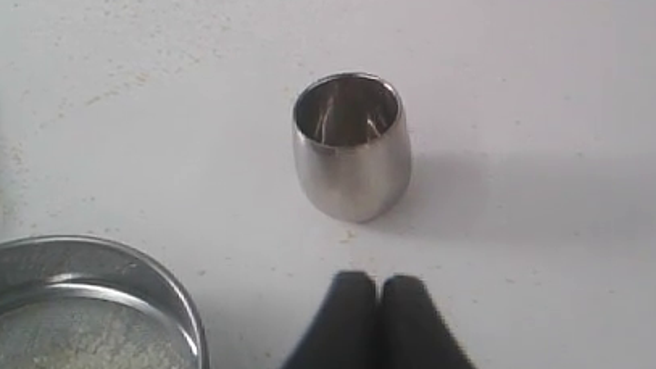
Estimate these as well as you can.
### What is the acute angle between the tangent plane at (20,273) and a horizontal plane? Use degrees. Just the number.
84

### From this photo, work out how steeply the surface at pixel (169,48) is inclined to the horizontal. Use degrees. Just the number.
0

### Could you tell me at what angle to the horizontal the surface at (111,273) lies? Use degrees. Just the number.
83

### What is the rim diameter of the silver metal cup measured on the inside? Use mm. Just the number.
61

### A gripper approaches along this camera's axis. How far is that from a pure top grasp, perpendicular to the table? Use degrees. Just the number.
43

